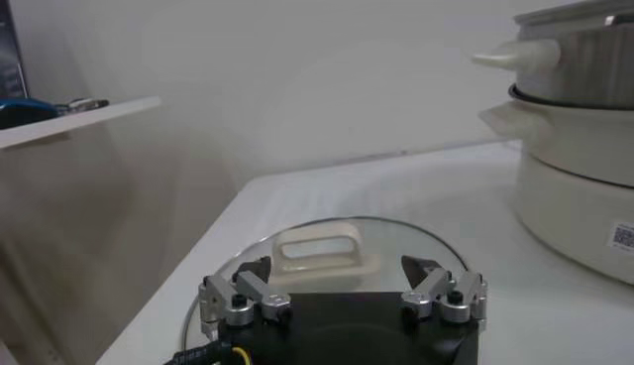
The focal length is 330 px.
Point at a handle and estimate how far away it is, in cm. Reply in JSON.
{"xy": [320, 260], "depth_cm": 32.2}
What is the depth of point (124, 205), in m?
0.804
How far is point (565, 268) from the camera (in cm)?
29.5
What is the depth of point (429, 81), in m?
0.613
